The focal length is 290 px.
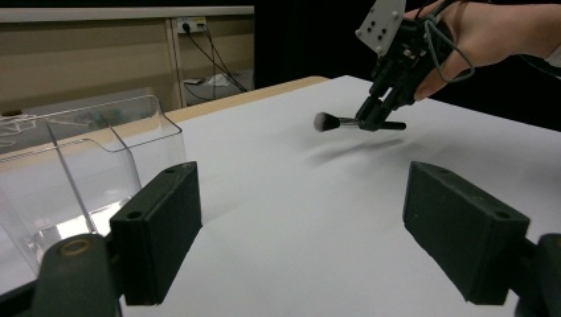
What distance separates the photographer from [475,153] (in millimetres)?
405

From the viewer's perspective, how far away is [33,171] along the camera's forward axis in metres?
0.174

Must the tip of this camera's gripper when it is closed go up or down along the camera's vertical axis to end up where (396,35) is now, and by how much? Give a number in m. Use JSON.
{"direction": "up", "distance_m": 0.133}

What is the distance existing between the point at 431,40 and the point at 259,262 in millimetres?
275

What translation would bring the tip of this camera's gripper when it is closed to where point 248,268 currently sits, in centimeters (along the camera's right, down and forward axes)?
(-3.5, 8.0, 11.3)

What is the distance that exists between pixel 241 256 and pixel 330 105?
38.1cm

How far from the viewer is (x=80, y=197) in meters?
0.196

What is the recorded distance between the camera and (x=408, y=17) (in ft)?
0.999

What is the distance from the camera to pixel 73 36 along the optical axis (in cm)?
118.6

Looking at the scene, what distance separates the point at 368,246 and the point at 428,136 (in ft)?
0.890

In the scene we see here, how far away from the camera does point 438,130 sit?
470 mm

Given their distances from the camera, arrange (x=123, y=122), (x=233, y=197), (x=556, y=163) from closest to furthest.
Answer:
(x=123, y=122) < (x=233, y=197) < (x=556, y=163)

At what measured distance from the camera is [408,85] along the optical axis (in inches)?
12.52

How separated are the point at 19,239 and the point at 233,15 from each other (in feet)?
5.612

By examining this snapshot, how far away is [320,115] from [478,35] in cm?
17.8

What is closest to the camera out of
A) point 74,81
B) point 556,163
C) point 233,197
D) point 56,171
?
point 56,171

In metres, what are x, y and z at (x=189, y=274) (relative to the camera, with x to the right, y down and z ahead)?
(-0.070, 0.089, 0.220)

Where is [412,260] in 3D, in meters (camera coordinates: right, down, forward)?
(0.111, 0.086, 0.239)

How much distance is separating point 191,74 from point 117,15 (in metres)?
0.472

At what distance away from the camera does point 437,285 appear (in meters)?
0.219

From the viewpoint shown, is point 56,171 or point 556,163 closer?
point 56,171

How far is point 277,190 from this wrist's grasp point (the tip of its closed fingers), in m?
0.203

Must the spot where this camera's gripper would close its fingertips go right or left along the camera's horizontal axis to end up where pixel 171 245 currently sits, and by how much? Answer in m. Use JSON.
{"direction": "left", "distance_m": 0.039}

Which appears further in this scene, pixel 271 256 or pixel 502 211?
pixel 271 256

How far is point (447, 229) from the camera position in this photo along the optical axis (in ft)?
0.263

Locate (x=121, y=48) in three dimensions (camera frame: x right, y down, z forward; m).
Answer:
(-0.742, -0.514, 1.327)

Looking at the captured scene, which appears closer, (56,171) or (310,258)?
(56,171)
